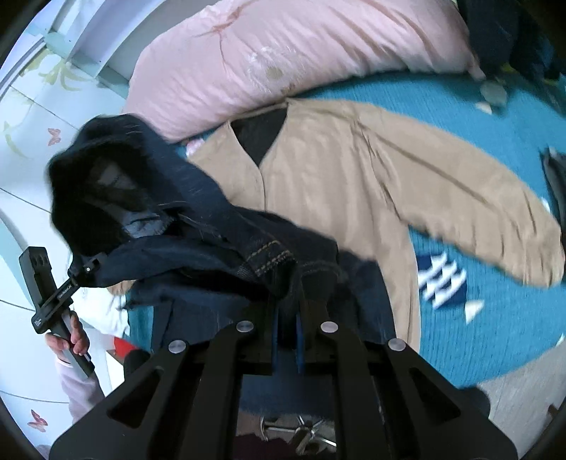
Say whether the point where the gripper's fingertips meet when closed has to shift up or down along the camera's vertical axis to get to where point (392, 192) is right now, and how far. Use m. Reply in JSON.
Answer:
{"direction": "up", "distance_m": 0.090}

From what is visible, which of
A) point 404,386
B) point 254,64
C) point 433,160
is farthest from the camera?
point 254,64

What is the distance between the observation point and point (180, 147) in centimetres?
53.8

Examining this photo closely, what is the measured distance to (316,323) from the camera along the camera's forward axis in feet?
0.26

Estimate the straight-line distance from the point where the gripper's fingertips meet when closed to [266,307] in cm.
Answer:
4.0

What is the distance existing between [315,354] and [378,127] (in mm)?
329

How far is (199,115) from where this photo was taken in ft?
1.41

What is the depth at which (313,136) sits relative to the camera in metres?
0.35

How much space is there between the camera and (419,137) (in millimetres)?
258

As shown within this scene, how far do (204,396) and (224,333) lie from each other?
1.17 inches

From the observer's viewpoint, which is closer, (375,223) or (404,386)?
(404,386)

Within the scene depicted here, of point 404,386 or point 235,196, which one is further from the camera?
point 235,196

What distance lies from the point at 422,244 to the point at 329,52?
1.127 ft

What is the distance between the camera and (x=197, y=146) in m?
0.49

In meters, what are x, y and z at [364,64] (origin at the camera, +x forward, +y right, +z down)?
(0.300, 0.153, -0.315)

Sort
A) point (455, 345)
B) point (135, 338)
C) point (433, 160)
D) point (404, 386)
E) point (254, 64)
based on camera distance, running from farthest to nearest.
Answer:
point (135, 338)
point (254, 64)
point (433, 160)
point (455, 345)
point (404, 386)

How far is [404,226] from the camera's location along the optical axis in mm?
249

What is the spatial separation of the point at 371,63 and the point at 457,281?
1.274 ft

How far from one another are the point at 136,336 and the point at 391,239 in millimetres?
618

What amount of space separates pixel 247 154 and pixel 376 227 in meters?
0.27

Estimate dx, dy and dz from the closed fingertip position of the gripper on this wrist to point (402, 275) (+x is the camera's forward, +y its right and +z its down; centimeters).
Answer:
(11.0, 14.6, 1.6)

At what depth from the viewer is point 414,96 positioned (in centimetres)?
29.6

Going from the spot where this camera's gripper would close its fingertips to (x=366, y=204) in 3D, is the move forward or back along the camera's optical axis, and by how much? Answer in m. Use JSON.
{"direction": "forward", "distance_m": 0.146}

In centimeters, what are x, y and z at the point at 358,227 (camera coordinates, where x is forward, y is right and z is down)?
(27.3, 9.7, -0.8)

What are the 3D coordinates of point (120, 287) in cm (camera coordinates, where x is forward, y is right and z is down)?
(50.1, -47.6, 15.8)

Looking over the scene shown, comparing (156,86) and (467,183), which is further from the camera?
(156,86)

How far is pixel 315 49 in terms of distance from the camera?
0.27 meters
